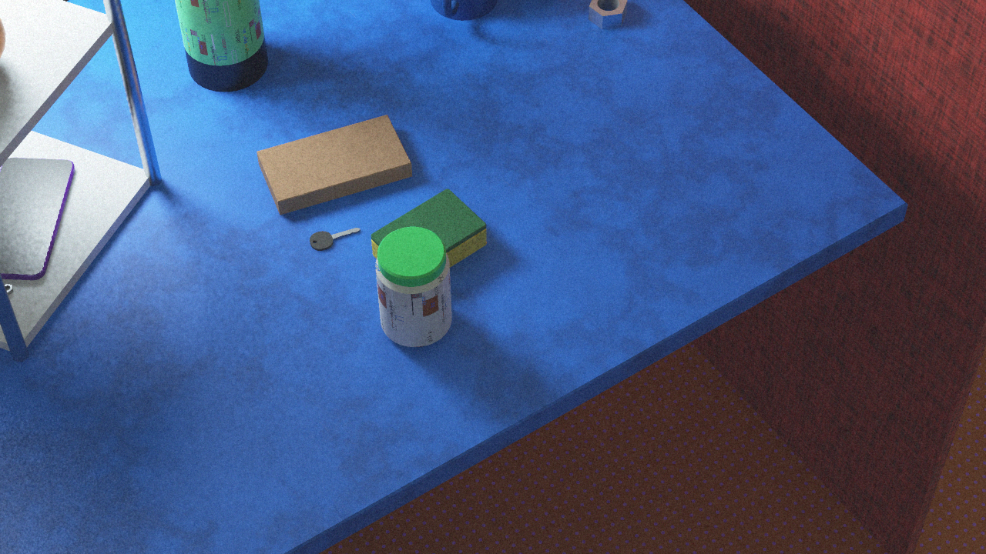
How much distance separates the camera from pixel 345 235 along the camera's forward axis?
1799mm

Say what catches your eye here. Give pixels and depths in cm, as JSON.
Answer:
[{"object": "key", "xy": [327, 238], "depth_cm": 179.4}, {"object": "jar", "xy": [414, 287], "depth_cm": 163.8}]

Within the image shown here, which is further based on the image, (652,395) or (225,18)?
(652,395)

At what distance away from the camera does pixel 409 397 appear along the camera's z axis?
65.87 inches

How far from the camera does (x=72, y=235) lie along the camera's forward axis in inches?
70.35

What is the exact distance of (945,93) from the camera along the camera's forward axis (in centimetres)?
200.2

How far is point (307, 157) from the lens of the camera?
184.0 cm

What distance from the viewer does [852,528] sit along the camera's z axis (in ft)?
8.658

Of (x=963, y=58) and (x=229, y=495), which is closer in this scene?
(x=229, y=495)

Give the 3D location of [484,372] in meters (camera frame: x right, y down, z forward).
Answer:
(-0.008, 0.092, 1.690)

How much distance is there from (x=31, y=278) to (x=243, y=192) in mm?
235

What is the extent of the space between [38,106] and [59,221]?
221 millimetres

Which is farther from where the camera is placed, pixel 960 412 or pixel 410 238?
pixel 960 412

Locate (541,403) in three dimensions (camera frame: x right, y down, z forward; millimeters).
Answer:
(45, 120, 1667)

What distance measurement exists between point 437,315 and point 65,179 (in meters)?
0.437

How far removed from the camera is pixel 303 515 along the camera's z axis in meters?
1.593

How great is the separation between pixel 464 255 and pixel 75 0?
596 mm

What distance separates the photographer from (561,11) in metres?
2.008
